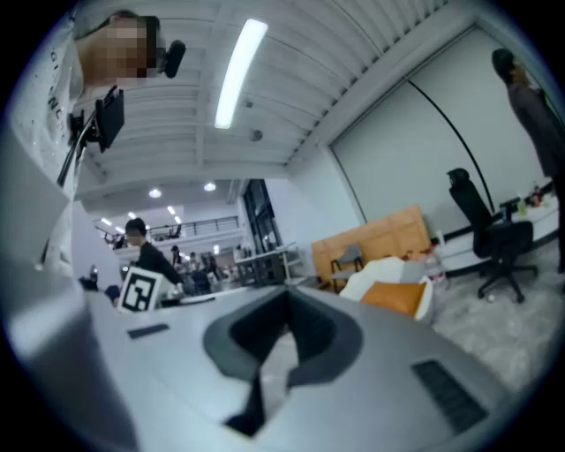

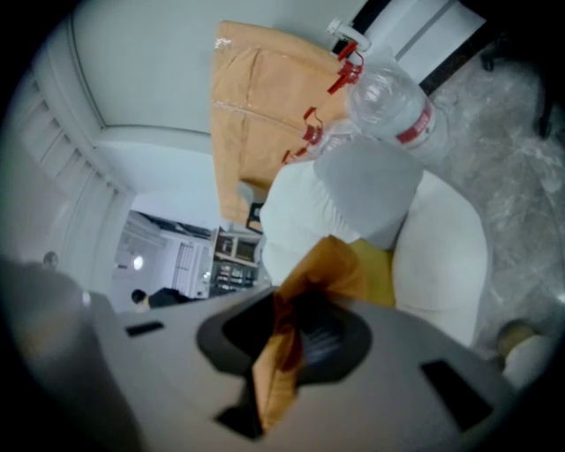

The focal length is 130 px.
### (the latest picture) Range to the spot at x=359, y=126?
I'd say 0.35 meters.

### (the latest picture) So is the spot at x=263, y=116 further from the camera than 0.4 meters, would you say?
yes

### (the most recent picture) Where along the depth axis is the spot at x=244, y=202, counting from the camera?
Around 1.41 meters.

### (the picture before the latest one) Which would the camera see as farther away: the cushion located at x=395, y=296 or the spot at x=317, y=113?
the spot at x=317, y=113

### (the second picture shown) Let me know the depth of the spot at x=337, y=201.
It's about 0.34 meters away.

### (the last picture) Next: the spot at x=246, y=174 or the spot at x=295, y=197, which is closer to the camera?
The spot at x=295, y=197.

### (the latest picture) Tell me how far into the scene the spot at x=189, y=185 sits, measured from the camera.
Depth: 1.28 meters.

